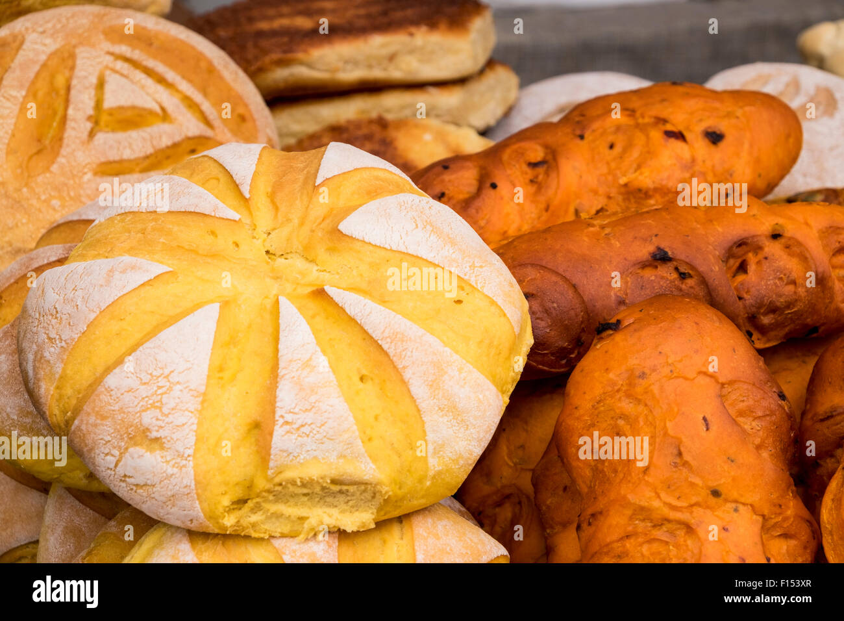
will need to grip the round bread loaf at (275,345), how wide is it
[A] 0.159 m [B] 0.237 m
[B]
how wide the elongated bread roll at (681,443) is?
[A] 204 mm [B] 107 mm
[B]
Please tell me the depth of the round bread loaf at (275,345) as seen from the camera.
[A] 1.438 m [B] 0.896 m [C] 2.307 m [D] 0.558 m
[D]
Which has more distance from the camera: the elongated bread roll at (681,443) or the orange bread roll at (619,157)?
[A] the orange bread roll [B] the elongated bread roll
[A]
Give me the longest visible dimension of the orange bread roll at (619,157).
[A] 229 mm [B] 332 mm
[A]
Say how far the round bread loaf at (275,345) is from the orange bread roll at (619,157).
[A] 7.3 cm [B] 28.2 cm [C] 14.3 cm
[B]
